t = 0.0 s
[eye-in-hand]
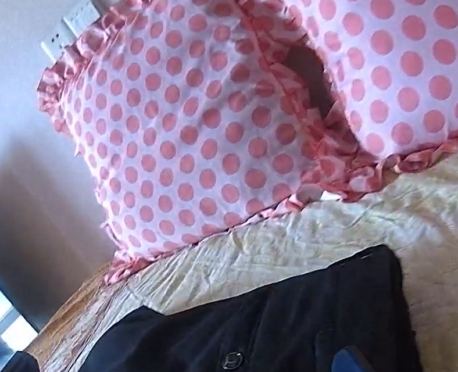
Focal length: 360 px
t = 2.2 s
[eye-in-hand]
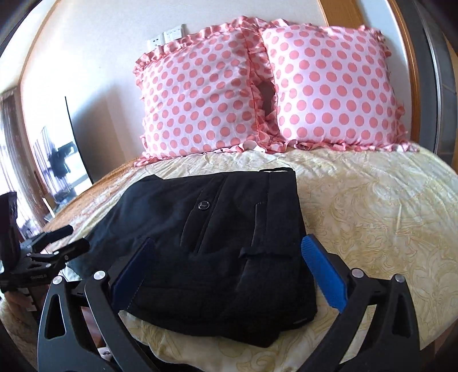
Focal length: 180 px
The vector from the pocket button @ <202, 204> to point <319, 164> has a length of 25.4 centimeters.
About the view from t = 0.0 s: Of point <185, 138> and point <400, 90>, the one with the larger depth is point <185, 138>.
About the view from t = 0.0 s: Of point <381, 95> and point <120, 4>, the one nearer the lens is point <381, 95>.
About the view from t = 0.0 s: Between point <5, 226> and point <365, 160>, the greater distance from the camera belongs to point <5, 226>.
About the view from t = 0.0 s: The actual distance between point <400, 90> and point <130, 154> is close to 42.8 centimeters.
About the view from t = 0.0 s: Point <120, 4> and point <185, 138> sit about 30.9 centimeters from each other.
